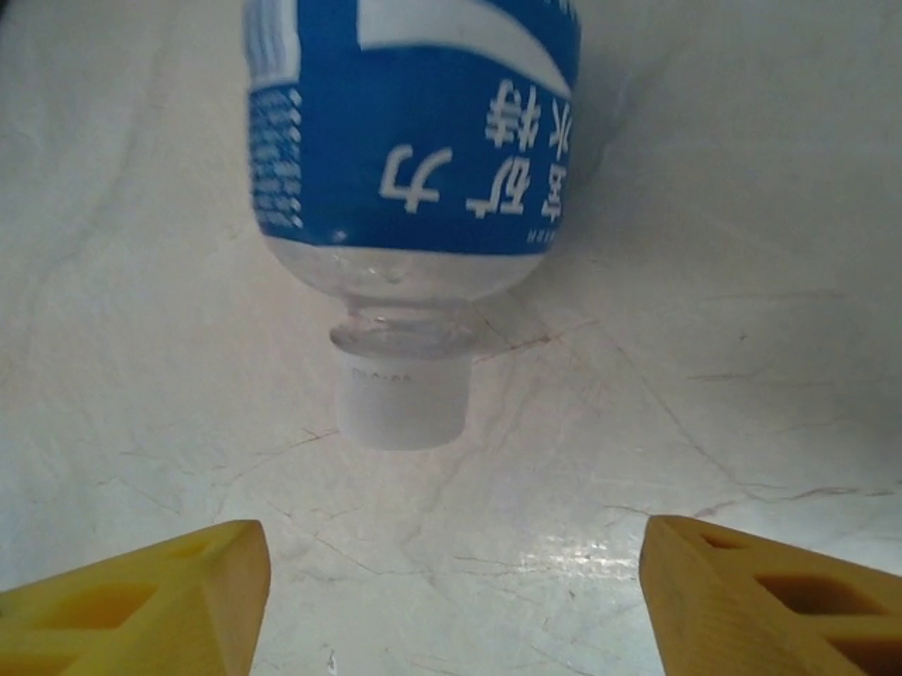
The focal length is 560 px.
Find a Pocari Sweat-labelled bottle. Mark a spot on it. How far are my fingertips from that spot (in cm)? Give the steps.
Where the fingertips would meet: pixel (453, 548), depth: about 9.3 cm
Pocari Sweat-labelled bottle: pixel (412, 120), depth: about 8.4 cm
Forward = object depth - fingertip depth = 8.4 - 9.3 = -0.9 cm
Right of the fingertips: about -0.6 cm
Down from the fingertips: about -6.9 cm
Total distance = sqrt(forward^2 + right^2 + down^2) = sqrt((-0.9)^2 + (-0.6)^2 + (-6.9)^2) = 7.0 cm
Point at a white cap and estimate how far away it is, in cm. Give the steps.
Position in the image: (399, 402)
Opposite edges: (337, 398), (466, 402)
Apparent size = sqrt((466 - 337)^2 + (402 - 398)^2) = 129 px
Actual size: about 2.8 cm
Depth = focal length * actual size / apparent size = 560 * 2.8 / 129 = 12.2 cm
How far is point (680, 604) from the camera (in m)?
0.079
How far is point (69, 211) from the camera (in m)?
0.275
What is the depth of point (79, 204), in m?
0.268
